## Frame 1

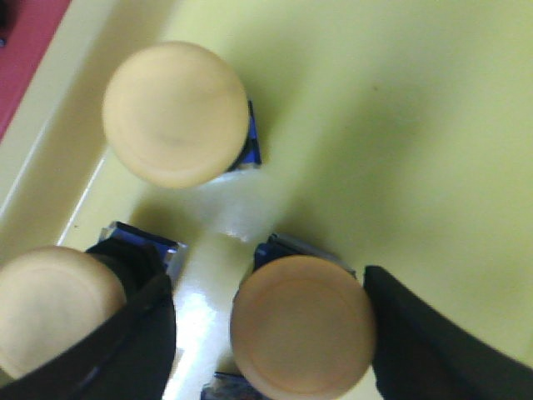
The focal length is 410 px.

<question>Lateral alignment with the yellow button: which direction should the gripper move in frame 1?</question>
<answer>Left</answer>
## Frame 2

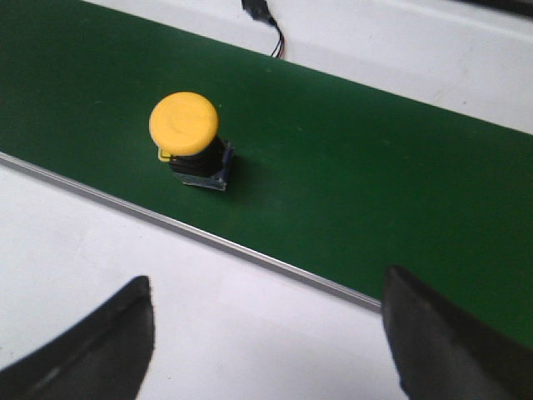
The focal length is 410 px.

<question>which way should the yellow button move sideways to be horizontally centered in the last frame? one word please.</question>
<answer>Right</answer>
